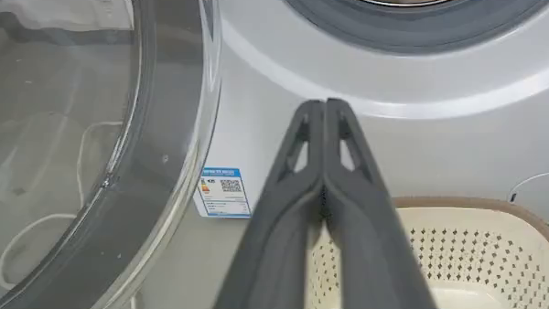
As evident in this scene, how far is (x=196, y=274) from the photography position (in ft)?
2.263

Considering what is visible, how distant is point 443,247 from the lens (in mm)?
572

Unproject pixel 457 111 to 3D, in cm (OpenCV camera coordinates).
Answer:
(21.0, -4.7, 49.5)

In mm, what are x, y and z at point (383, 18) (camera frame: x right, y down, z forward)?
(121, -150, 474)

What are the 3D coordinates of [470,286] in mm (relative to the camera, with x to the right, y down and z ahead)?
(258, 174, 591)

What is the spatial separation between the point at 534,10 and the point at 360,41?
18.0cm

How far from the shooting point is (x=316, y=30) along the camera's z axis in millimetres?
470

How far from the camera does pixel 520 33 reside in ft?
1.397

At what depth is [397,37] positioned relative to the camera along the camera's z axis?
460mm

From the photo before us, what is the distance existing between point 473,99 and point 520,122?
6.2 cm

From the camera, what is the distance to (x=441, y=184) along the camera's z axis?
0.580 m

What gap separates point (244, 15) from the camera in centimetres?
46.9

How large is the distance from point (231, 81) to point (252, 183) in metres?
0.177

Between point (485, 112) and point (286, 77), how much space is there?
9.08 inches

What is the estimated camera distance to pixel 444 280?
0.600 meters

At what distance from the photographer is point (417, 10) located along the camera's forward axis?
0.489 meters
